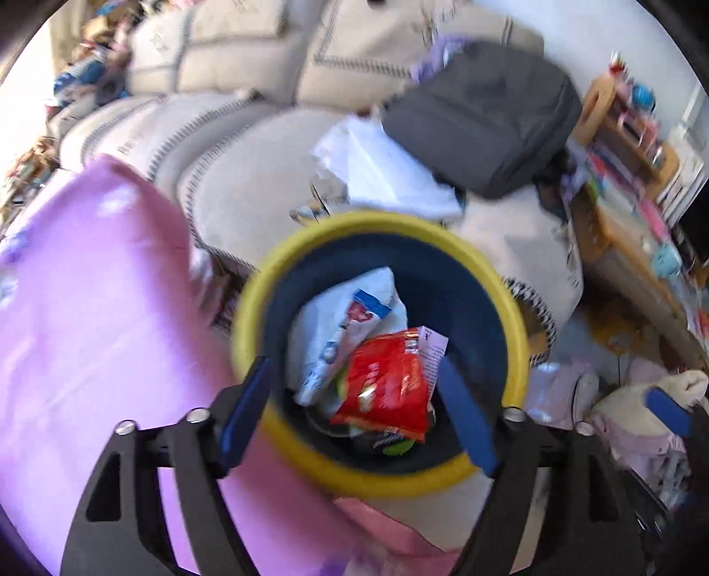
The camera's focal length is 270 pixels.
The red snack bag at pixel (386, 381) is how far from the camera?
21.4 cm
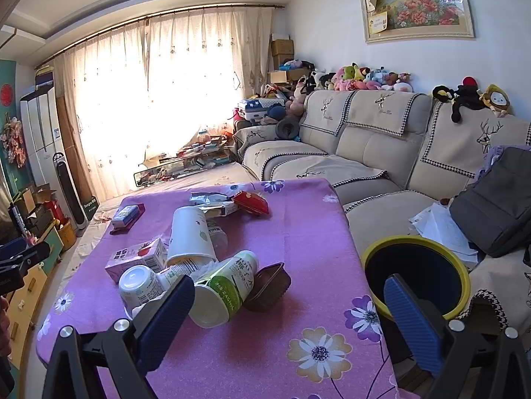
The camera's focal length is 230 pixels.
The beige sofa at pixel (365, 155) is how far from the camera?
148.1 cm
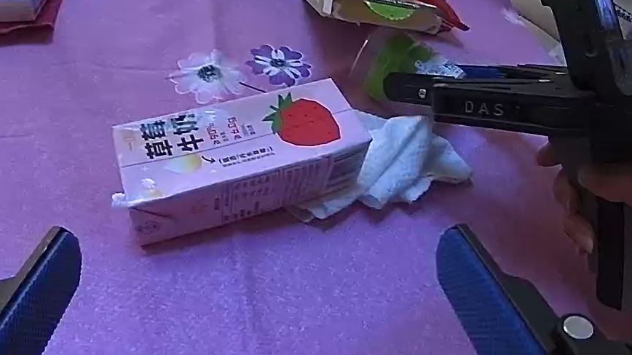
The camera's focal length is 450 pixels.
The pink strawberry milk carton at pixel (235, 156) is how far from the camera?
20.8 cm
